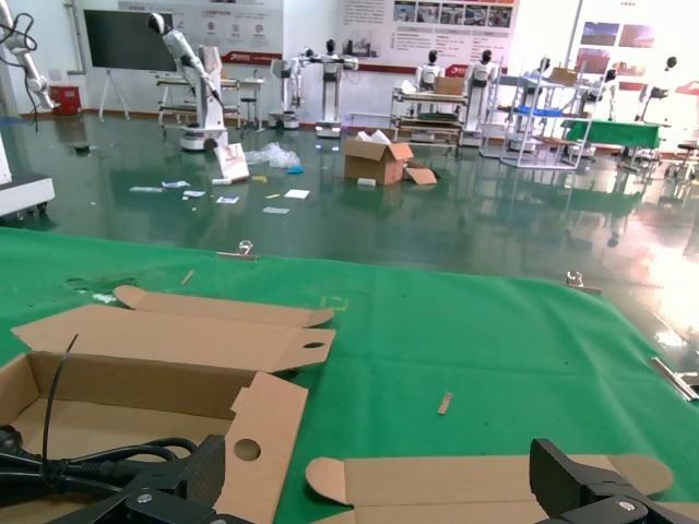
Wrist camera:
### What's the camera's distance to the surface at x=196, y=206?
3.25 meters.

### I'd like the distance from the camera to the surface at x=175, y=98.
5.61 meters.

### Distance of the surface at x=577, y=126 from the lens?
4.84 meters.

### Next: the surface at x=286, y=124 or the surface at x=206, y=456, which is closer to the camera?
The surface at x=206, y=456.

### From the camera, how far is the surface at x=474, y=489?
0.35 meters.

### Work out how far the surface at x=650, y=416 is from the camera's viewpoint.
0.45 meters.

